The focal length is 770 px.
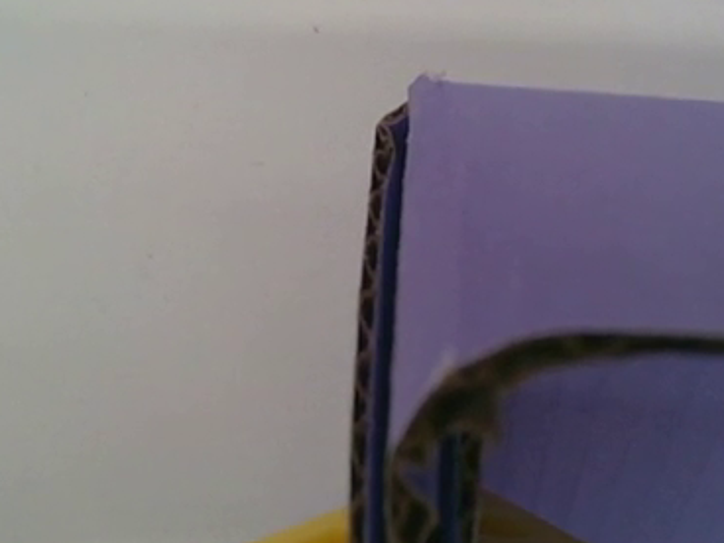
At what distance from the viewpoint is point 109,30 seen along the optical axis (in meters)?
0.245

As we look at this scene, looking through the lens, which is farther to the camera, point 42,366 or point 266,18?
point 266,18

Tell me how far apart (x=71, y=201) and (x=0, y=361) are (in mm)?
48

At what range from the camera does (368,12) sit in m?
0.256

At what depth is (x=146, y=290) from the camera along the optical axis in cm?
21.0

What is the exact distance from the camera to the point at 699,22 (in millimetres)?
268

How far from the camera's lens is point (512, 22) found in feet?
0.853

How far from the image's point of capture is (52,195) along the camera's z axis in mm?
220

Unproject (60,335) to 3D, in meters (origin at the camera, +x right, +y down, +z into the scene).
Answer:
(-0.078, 0.017, 0.204)

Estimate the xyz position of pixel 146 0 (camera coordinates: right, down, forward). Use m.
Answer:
(-0.070, -0.088, 0.251)

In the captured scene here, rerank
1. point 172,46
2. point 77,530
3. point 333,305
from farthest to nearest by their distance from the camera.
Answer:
1. point 172,46
2. point 333,305
3. point 77,530

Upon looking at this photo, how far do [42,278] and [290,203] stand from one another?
0.070m

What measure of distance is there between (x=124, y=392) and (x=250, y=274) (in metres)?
0.045

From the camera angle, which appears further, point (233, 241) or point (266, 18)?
point (266, 18)

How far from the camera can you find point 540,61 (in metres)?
0.254

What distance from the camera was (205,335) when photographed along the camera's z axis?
0.678 ft

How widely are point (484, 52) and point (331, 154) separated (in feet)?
0.217

